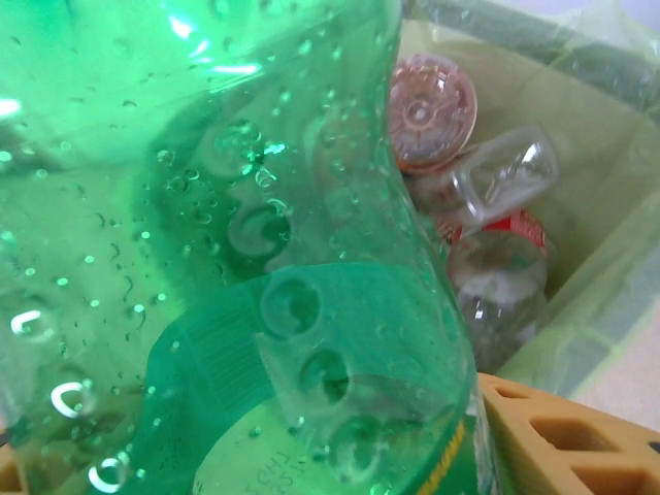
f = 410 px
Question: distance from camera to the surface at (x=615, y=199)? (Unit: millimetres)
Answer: About 228 mm from the camera.

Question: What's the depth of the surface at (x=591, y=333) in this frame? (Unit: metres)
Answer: Roughly 0.150 m.

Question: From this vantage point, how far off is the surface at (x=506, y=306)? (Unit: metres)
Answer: Roughly 0.224 m.

